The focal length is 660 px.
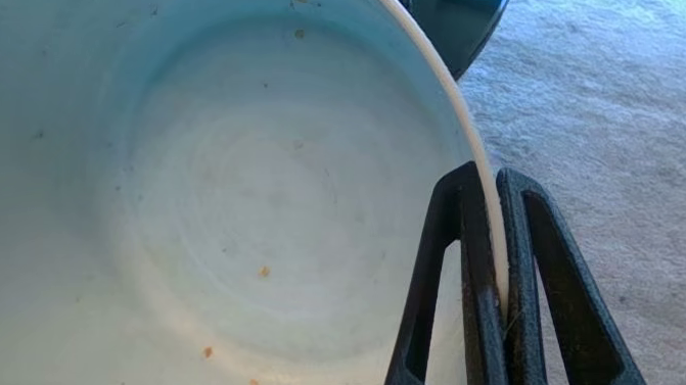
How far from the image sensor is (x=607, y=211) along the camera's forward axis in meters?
0.970

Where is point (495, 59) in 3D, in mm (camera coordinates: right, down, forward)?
(282, -245, 1201)

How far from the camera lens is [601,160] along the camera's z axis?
1.034m

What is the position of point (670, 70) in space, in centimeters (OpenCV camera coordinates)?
(60.5, -22.6, 115.8)

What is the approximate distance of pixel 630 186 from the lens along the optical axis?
0.995 m

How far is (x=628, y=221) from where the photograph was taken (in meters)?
0.956

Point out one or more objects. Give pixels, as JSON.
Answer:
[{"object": "dish", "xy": [170, 217]}]

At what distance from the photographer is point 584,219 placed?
0.964m

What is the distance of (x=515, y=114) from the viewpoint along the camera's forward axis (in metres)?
1.111

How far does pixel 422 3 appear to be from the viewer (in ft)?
2.007

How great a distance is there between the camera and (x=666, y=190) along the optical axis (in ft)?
3.224
